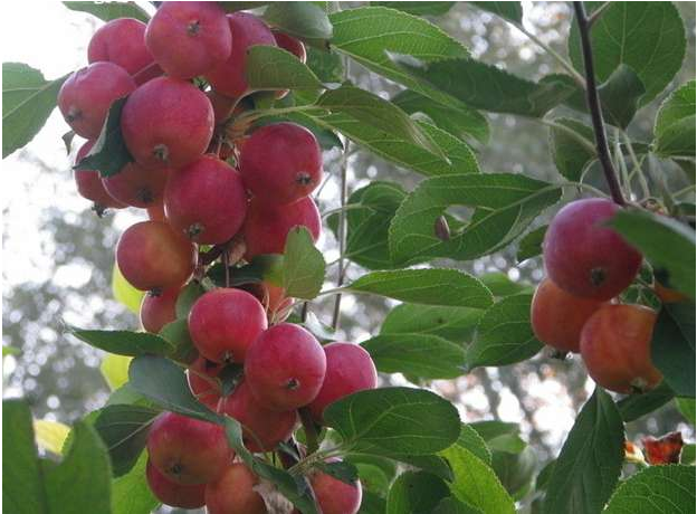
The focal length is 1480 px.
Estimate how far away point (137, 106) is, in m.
0.615
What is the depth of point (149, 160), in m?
0.618
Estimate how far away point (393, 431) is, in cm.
61.8
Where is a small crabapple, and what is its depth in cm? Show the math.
Pixel: (285, 367)
Edge pixels: (279, 409), (292, 324)
Apparent size = sqrt((292 - 279)^2 + (409 - 324)^2) = 86 px
Real size ≈ 3.5 cm
Distance from the camera = focal length * real size / apparent size = 1480 * 3.5 / 86 = 60.2 cm
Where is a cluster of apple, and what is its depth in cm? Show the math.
Pixel: (595, 298)
Edge pixels: (569, 205), (622, 392)
Apparent size = sqrt((622 - 569)^2 + (392 - 205)^2) = 194 px
Real size ≈ 7.4 cm
Distance from the camera = focal length * real size / apparent size = 1480 * 7.4 / 194 = 56.5 cm
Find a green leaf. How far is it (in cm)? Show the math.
Pixel: (494, 91)
Edge pixels: (391, 57), (567, 97)
Apparent size = sqrt((567 - 391)^2 + (97 - 57)^2) = 180 px
Real size ≈ 6.7 cm
Distance from the camera = focal length * real size / apparent size = 1480 * 6.7 / 180 = 55.1 cm
